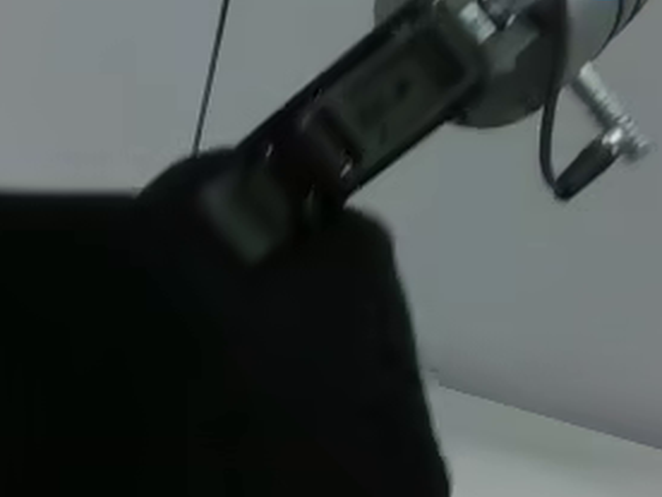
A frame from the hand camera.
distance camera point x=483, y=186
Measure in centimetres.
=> approx. 85.4 centimetres
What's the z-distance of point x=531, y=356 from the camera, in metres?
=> approx. 0.872 metres
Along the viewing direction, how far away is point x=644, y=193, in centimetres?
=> approx. 84.7 centimetres
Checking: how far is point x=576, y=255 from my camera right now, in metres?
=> approx. 0.858 metres
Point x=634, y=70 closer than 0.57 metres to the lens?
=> no
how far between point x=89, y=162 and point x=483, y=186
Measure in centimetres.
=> approx. 23.5 centimetres
